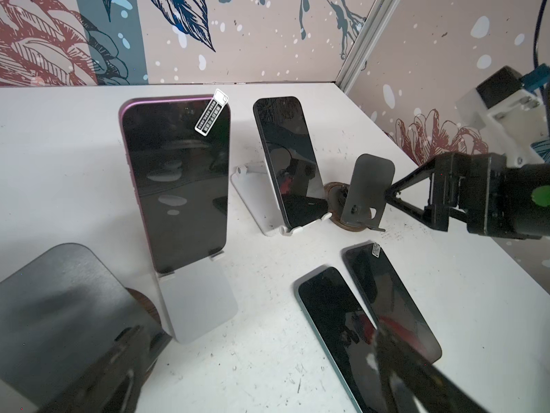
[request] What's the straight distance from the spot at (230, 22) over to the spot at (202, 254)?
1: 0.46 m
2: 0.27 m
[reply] 1
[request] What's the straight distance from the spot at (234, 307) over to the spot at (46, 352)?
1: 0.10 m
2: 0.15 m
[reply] 2
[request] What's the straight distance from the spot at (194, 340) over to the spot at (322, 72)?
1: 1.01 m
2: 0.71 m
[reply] 2
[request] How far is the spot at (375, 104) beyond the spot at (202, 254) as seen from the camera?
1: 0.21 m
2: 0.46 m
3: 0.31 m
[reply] 2
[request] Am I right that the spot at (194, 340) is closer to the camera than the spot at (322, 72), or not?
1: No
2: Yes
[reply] 2
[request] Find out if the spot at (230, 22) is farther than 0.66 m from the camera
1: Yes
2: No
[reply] 2
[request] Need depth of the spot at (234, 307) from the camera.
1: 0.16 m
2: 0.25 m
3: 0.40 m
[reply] 2
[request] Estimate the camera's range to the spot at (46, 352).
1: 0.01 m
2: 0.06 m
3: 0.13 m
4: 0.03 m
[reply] 3
